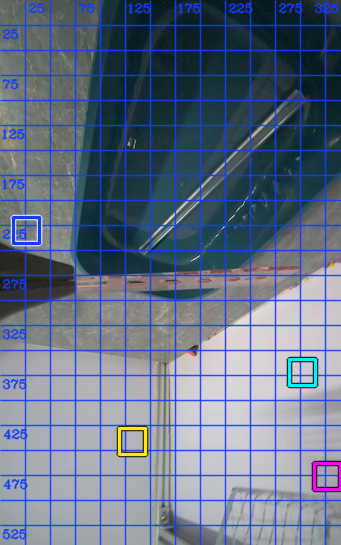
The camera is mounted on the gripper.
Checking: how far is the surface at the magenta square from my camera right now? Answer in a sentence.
I'd estimate 26.6 cm.
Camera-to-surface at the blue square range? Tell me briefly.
About 24.7 cm from the camera.
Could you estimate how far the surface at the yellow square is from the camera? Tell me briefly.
Estimated at 54.8 cm.
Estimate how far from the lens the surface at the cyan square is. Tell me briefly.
About 32.6 cm.
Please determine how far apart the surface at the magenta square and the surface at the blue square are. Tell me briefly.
Around 50.9 cm.
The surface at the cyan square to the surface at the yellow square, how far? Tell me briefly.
49.8 cm
